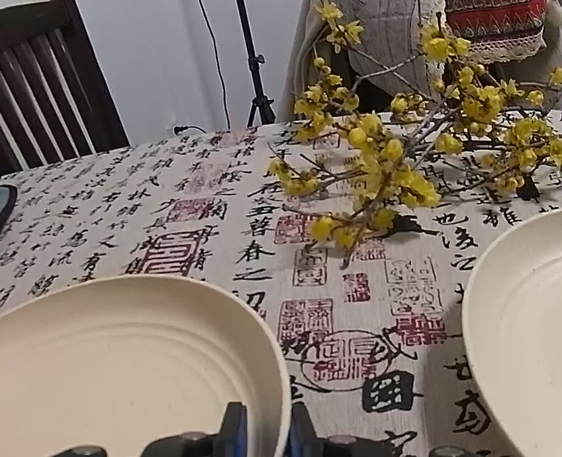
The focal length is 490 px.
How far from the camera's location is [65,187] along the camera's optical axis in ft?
1.522

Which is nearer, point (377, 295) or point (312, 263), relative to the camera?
point (377, 295)

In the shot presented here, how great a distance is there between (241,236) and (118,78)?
1042mm

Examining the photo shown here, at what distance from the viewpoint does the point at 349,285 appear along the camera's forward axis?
256mm

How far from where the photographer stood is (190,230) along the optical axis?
0.337m

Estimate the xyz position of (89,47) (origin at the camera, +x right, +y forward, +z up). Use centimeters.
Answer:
(-39.9, 94.3, 39.7)

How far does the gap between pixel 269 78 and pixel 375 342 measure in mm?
1525

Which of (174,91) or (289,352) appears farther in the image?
(174,91)

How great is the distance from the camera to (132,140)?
4.104ft

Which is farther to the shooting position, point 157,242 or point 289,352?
point 157,242

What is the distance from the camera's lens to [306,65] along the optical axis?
1043 mm

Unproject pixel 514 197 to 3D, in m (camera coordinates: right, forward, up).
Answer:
(0.159, 0.309, 0.026)

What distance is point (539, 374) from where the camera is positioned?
182 millimetres

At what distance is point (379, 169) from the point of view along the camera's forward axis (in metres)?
0.273

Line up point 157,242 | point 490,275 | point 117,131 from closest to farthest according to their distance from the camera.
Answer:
point 490,275 → point 157,242 → point 117,131

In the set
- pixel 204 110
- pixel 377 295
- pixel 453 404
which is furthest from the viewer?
pixel 204 110

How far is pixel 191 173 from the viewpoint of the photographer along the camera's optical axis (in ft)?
1.391

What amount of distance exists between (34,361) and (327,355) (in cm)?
14.2

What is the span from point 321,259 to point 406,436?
0.128m

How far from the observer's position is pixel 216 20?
1.548 metres

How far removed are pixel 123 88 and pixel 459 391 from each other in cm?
123.1

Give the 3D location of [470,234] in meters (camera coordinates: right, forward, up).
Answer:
(0.113, 0.280, -0.001)

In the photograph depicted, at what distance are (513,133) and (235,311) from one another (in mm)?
226
